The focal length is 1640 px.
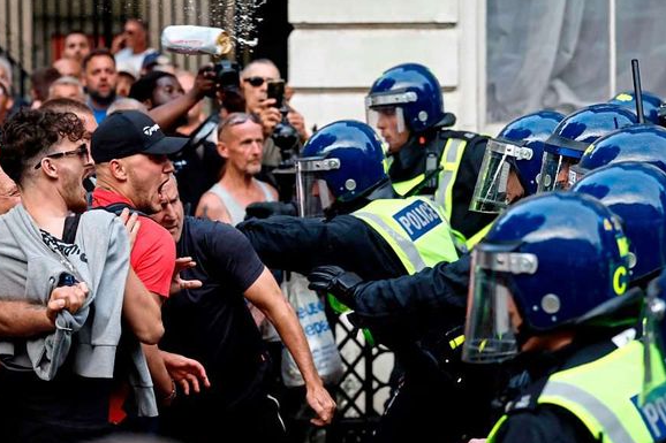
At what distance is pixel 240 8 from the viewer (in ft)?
33.7

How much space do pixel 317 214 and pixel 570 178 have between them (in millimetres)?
1461

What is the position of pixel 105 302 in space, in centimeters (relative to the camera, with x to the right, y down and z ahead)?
(-67, 24, 485)

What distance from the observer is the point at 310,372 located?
6063mm

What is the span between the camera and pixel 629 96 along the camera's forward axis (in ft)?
25.6

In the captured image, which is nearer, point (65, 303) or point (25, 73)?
point (65, 303)

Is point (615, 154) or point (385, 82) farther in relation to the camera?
point (385, 82)

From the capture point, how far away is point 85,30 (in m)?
13.5

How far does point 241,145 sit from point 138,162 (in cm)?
245

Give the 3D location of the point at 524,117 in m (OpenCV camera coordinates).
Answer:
(0.79, -0.43, 6.79)

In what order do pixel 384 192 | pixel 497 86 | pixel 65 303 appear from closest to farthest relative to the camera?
pixel 65 303
pixel 384 192
pixel 497 86

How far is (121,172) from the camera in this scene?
5583 millimetres

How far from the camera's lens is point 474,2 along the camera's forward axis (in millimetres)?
10528

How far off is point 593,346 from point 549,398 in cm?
34

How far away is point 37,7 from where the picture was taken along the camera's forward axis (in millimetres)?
13540

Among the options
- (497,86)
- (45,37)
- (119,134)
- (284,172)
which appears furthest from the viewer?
(45,37)

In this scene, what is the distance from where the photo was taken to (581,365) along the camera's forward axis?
11.7 feet

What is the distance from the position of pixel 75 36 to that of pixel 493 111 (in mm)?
2842

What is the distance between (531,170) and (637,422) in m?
2.90

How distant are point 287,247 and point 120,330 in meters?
1.53

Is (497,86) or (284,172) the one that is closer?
(284,172)

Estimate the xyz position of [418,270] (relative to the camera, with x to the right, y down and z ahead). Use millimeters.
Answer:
(317, 183, 6052)

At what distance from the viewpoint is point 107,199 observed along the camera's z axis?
220 inches
